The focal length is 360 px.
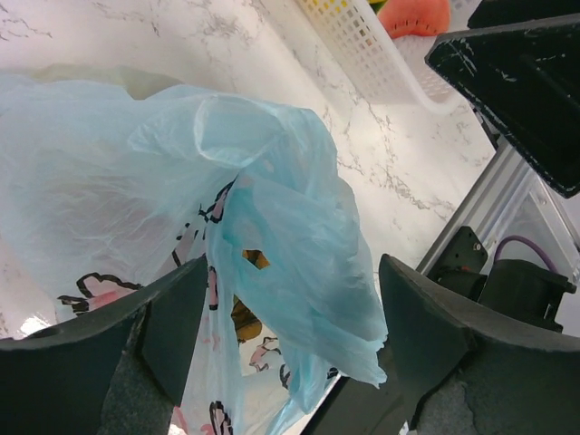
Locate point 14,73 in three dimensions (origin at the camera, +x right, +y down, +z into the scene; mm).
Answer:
(-224, -116, 281)

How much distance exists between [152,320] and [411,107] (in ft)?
1.52

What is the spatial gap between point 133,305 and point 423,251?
45.0 centimetres

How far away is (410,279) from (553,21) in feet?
0.34

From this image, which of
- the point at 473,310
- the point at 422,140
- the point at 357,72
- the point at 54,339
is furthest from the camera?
the point at 422,140

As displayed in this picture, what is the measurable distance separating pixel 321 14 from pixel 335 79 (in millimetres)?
72

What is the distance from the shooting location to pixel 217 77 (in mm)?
355

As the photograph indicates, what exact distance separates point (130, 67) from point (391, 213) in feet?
1.09

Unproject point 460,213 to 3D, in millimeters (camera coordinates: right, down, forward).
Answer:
(243, -8, 519)

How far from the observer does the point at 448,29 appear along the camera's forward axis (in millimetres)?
490

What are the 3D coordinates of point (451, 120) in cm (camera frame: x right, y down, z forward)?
(22.6, -14.3, 51.1)

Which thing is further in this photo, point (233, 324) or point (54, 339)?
point (233, 324)

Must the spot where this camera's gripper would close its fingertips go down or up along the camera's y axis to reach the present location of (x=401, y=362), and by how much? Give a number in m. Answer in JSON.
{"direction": "down", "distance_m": 0.029}

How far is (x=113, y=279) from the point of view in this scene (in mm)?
171

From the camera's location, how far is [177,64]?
13.27 inches

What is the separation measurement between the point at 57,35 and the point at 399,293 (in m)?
0.34

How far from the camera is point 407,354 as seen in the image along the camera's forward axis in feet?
0.36

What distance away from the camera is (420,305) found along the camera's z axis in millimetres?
100

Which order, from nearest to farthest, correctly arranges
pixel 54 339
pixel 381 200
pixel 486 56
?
pixel 54 339 → pixel 486 56 → pixel 381 200

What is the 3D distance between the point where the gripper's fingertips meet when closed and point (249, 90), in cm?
27.3

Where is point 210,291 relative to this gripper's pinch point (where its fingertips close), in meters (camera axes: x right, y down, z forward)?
(-0.039, 0.016, 0.021)

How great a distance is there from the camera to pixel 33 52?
28.6 centimetres

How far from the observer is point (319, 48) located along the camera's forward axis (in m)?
0.41

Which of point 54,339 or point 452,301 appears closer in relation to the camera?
point 54,339

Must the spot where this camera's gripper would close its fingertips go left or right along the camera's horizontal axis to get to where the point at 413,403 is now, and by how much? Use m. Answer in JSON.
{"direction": "right", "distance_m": 0.037}

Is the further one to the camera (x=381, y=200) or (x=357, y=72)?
(x=381, y=200)

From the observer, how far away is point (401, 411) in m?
0.46
